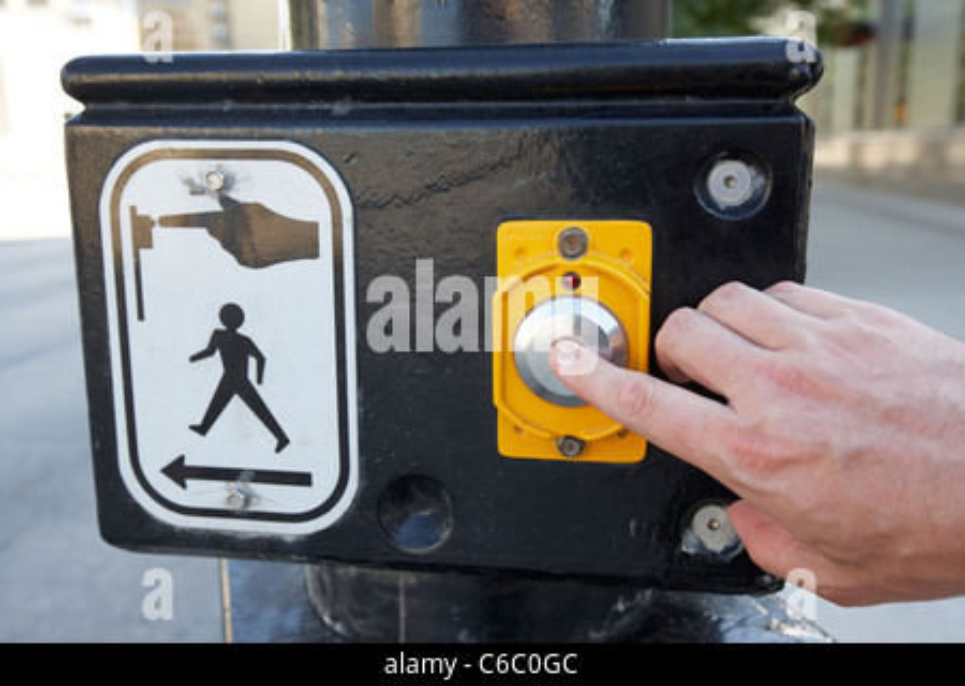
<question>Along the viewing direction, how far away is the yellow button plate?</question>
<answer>616 millimetres</answer>
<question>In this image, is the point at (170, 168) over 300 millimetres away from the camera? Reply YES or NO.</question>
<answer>YES</answer>
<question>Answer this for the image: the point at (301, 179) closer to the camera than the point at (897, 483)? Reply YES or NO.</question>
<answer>NO</answer>
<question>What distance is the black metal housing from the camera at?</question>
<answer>626 millimetres</answer>
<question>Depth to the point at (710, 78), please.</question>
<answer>602 millimetres</answer>
